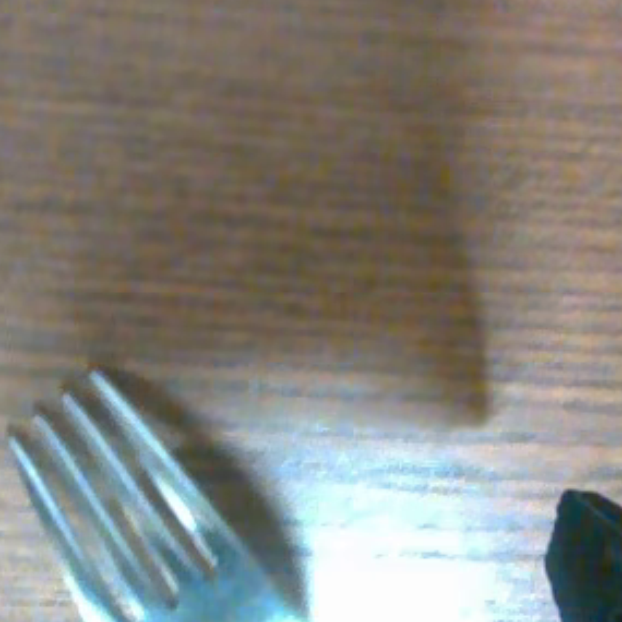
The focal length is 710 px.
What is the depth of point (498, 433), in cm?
11.4
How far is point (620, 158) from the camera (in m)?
0.110
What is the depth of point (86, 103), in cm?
10.6
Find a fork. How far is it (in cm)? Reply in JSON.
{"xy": [186, 601], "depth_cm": 11.1}
